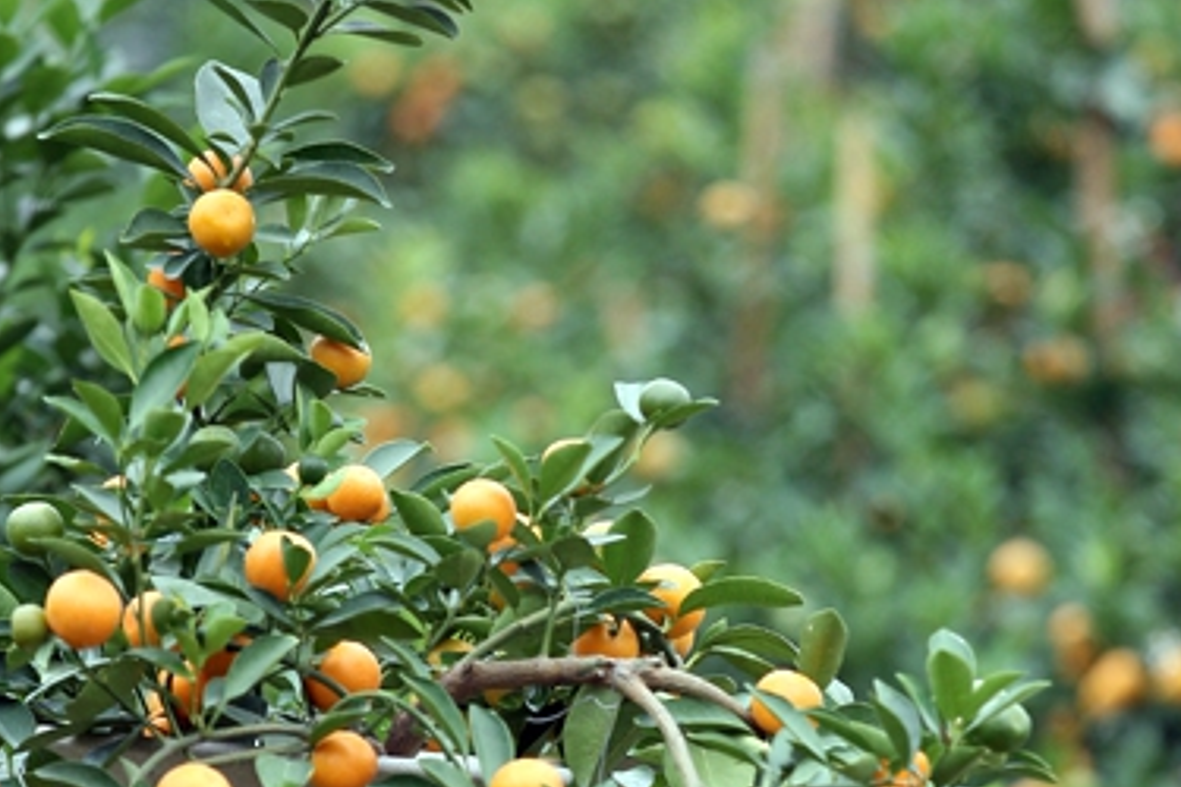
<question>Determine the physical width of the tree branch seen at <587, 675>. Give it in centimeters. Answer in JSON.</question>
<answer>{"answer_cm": 1.1}</answer>
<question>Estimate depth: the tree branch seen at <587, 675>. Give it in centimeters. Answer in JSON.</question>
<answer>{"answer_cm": 176.3}</answer>
